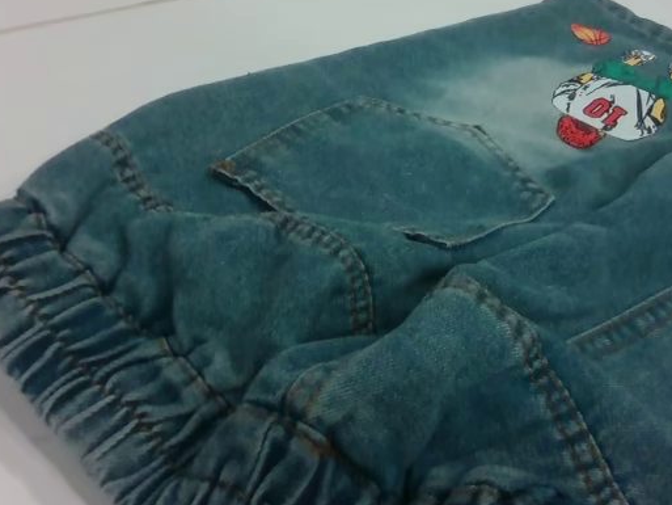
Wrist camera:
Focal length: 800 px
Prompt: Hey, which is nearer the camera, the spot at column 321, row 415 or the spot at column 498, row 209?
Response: the spot at column 321, row 415

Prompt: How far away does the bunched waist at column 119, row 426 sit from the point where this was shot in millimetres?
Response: ~246 millimetres

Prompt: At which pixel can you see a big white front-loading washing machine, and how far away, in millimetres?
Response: I can't spot any big white front-loading washing machine.

